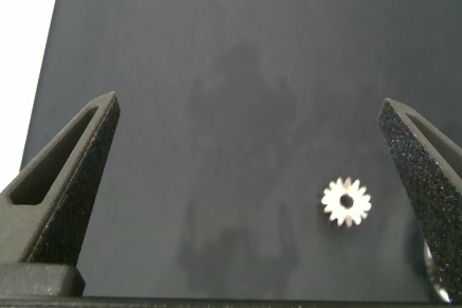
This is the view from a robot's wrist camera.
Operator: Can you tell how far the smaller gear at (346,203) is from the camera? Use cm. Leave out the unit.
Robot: 39.8
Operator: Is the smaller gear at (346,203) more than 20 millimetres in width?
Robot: yes
